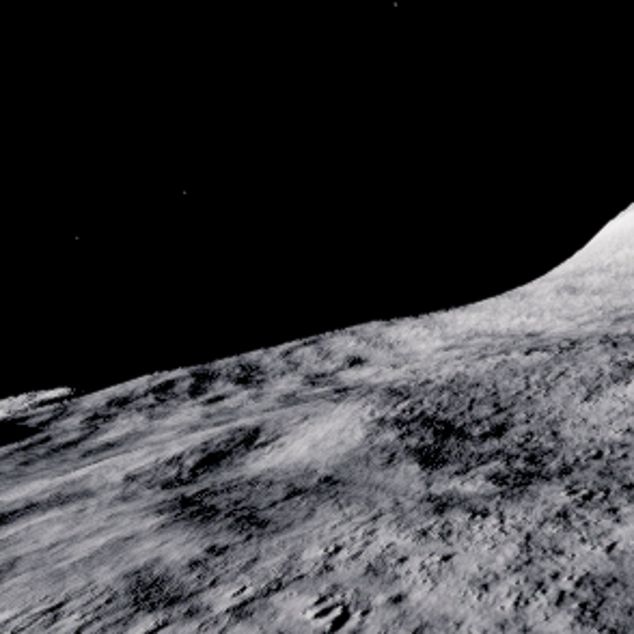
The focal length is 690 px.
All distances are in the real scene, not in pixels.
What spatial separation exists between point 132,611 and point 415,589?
970cm

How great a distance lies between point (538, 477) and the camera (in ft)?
91.9

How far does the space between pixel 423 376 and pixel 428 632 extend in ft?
217

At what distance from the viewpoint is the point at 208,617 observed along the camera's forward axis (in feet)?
61.6

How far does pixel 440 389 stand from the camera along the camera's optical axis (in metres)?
63.1

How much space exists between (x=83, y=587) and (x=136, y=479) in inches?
1247

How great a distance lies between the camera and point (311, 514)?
30.1 metres

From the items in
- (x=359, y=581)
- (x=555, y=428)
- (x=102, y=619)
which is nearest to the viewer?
(x=359, y=581)

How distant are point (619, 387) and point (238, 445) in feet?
106

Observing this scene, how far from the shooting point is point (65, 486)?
6067 cm

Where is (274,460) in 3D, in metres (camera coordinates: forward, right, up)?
(50.72, -3.08, -11.04)

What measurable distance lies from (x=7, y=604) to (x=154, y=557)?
5.63 m

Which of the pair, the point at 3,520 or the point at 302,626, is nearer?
the point at 302,626

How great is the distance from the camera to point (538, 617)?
521 inches

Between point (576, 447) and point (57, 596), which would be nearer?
point (57, 596)

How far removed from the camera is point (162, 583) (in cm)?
2377

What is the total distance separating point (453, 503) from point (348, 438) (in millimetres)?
24214

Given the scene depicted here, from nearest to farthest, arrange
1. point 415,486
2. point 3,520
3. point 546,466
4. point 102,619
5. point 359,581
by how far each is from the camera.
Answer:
point 359,581, point 102,619, point 546,466, point 415,486, point 3,520

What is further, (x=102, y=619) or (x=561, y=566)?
(x=102, y=619)

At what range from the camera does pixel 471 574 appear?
56.7 feet

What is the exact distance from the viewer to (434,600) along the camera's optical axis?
15964 mm

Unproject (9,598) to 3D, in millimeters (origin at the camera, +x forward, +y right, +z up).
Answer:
(26492, -12095, -11251)

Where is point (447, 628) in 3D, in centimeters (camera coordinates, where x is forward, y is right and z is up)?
(1389, 280, -673)
